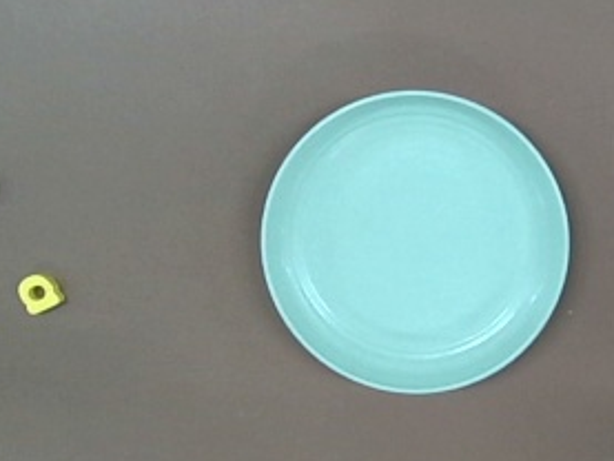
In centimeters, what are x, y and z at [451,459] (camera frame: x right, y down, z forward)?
(10.2, 16.3, 59.9)

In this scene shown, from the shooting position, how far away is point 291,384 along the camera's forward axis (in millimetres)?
612

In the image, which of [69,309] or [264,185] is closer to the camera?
[264,185]

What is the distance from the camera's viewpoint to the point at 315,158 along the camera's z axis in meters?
0.568

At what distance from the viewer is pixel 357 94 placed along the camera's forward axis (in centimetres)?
56.8

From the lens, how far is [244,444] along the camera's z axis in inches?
24.67

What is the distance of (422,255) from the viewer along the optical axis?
573 mm

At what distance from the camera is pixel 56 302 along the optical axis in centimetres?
62.7

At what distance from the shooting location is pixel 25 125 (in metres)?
0.614

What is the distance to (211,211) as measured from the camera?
0.601 metres

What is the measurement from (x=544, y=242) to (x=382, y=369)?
14.0cm

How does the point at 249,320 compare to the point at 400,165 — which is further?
the point at 249,320

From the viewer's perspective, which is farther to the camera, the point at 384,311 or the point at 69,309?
the point at 69,309

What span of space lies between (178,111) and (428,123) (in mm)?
167

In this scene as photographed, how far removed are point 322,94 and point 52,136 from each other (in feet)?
0.605

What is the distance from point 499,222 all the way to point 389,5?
6.23 inches

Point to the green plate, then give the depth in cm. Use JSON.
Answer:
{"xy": [413, 242], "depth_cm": 57.3}

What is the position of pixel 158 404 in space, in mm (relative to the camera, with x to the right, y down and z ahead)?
(-102, 123, 633)
